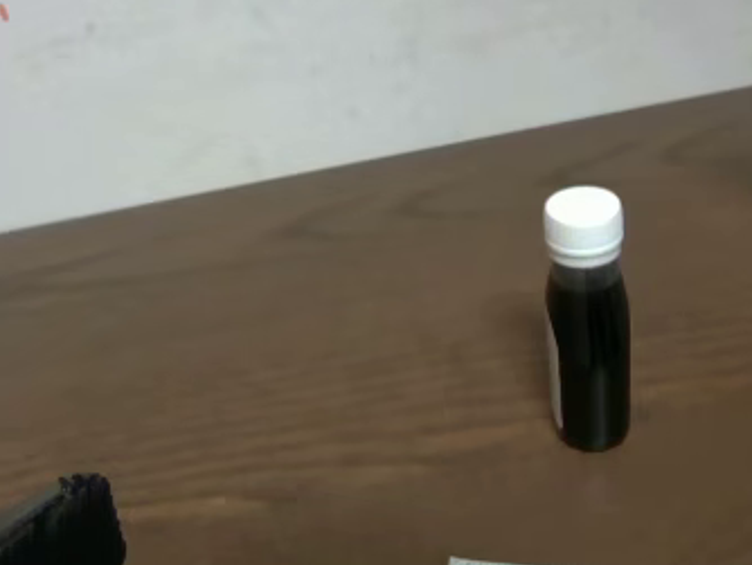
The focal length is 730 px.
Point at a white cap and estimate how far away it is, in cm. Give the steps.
Pixel: (584, 205)
Endpoints: (584, 187), (584, 266)
Apparent span = 266 - 187 = 79 px
True span ~ 3.1 cm
Distance from the camera = focal length * true span / apparent span = 730 * 3.1 / 79 = 28.6 cm
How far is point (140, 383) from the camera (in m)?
0.41
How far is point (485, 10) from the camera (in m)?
0.58
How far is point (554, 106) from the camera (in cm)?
62.8
